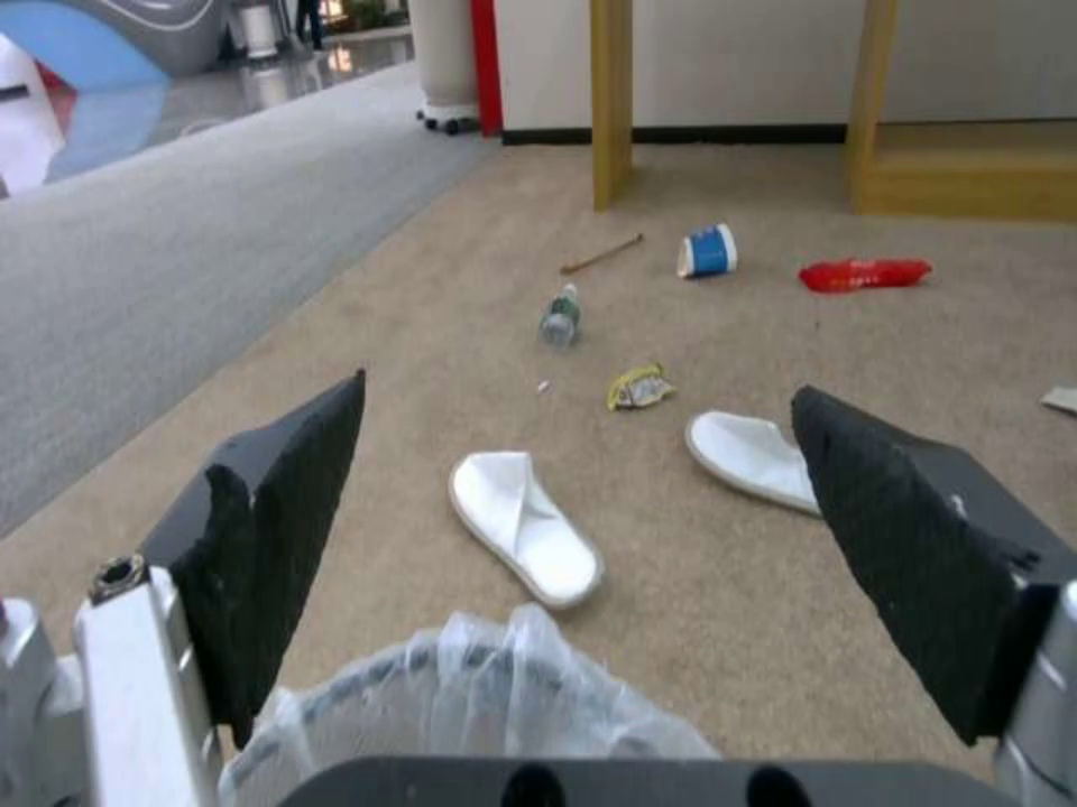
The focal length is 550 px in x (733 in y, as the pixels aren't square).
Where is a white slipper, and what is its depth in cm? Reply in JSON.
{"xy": [499, 497], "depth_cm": 69.0}
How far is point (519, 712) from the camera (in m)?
0.248
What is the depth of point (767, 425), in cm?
71.2
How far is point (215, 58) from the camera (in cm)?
569.9
